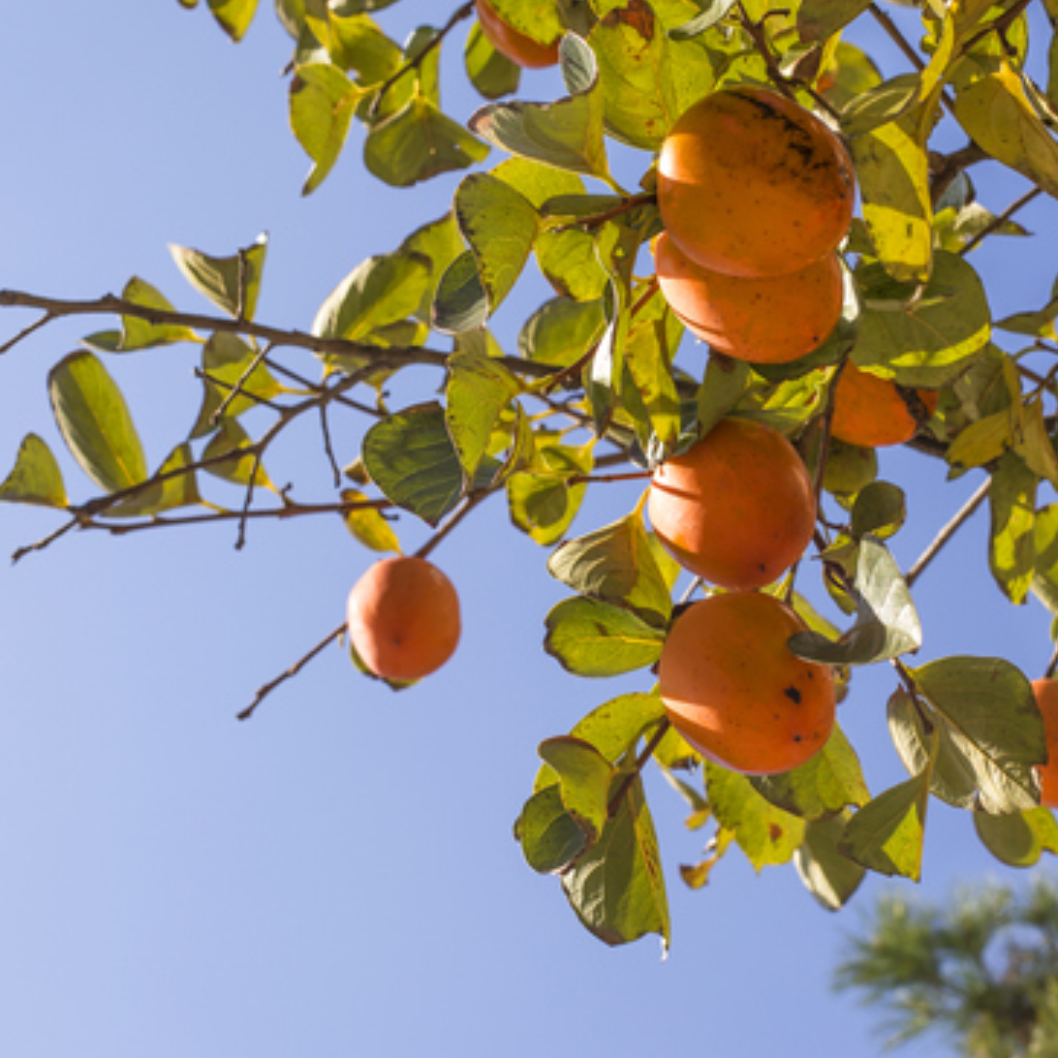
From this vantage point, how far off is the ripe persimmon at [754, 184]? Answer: 0.592 meters.
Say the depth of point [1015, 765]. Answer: 0.716 meters.
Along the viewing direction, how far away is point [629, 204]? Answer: 0.657 meters.
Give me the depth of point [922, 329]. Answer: 0.726 meters.
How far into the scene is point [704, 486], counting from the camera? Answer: 0.690 meters.
